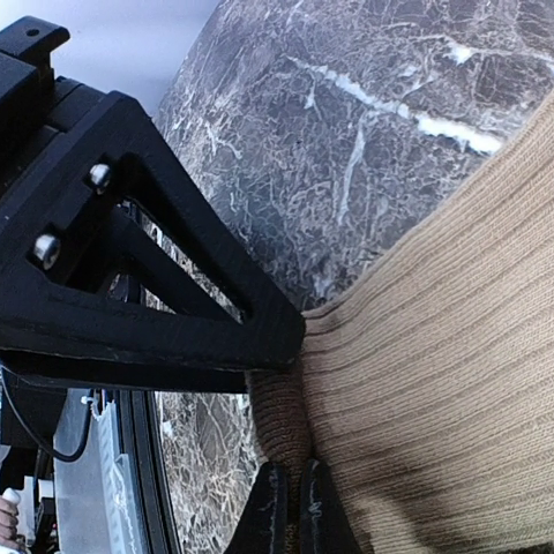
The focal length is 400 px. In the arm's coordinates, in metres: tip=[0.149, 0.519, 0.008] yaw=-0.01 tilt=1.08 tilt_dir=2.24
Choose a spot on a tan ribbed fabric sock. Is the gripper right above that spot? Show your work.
Tan ribbed fabric sock: at (489, 375)
Where the gripper would land: (294, 478)
Offset right in the image ≈ 0.050 m
Offset up in the image ≈ 0.023 m
Image right, in the arm's axes = (cos(yaw), sin(yaw)) = (cos(-0.01), sin(-0.01)) = (1.000, -0.010)
Image up, in the arm's axes = (-sin(yaw), cos(yaw)) = (0.010, 1.000)
Move = offset right * image right + offset up * image up = 0.050 * (1.000, -0.010) + 0.023 * (0.010, 1.000) = (0.050, 0.022) m
New position = tip + move = (0.149, 0.519) + (0.050, 0.022) = (0.199, 0.541) m
Length of the move = sqrt(0.050^2 + 0.022^2) = 0.055 m
Lined up (within 0.02 m)? 0.055 >= 0.02, so no
